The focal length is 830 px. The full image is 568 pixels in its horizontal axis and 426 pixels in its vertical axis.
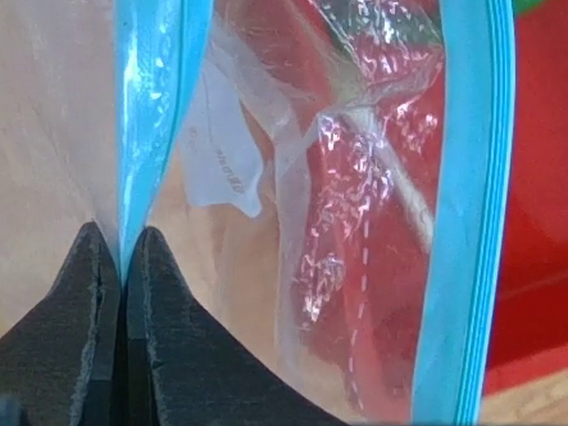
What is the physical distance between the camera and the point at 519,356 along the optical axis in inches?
17.48

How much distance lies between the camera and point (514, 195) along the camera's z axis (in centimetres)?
53.2

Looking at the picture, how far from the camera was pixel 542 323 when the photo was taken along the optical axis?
48.4cm

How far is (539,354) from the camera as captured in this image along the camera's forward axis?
1.459 feet

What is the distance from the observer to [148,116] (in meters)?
0.08

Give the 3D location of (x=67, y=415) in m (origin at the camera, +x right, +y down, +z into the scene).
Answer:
(-0.019, 0.017, 0.071)

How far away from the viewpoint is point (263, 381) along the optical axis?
3.03 inches

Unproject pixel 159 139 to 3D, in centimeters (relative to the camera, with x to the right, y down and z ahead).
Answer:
(-1.2, -0.7, 8.1)

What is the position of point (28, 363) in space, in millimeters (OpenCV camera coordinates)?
(-26, 15, 83)

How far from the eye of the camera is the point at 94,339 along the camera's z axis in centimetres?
9.2

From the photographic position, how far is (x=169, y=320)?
100 mm

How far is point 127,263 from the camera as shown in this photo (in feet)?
0.39
